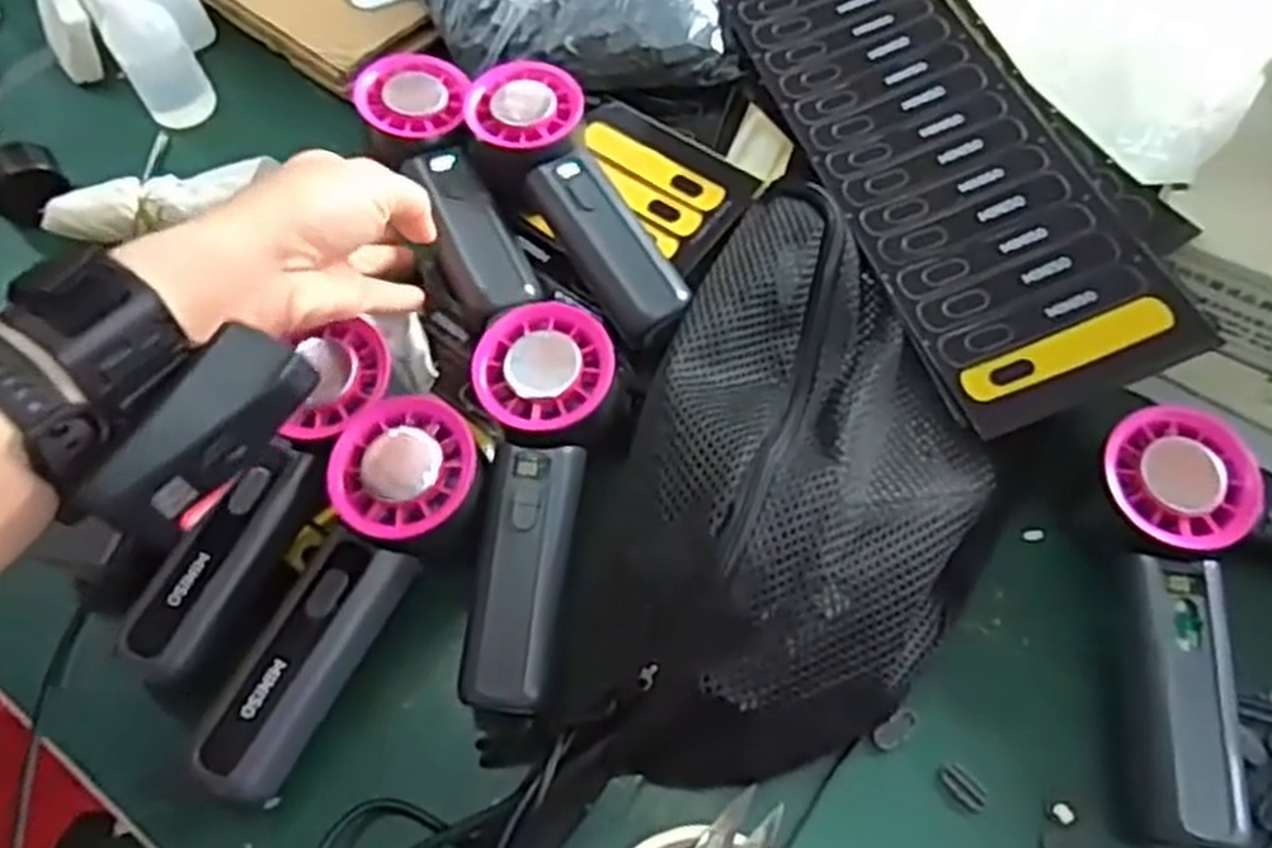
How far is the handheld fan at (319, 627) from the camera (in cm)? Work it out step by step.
Edge pixels: (444, 400), (251, 804)
True span ≈ 17.1 cm
Span in the image = √((444 − 251)² + (804 − 400)²) = 448 px
Focal length ≈ 980 px
Distance from the camera = focal length × true span / span in the image = 980 × 17.1 / 448 = 37.4 cm
